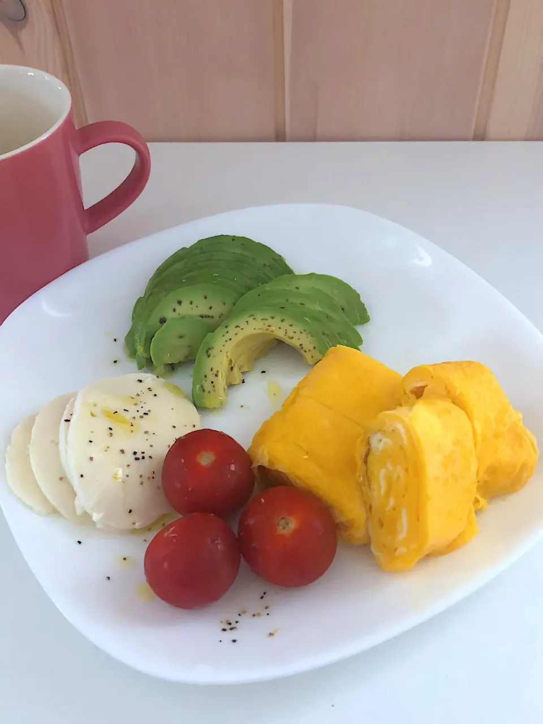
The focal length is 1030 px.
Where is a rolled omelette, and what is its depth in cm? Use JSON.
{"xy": [326, 433], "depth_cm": 38.4}
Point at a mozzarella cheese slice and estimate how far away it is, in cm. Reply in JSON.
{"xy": [125, 447], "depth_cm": 39.4}
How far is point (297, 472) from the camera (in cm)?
37.9
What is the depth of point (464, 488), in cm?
36.0
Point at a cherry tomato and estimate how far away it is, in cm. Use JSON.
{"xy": [287, 537], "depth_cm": 35.7}
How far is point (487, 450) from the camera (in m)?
0.370
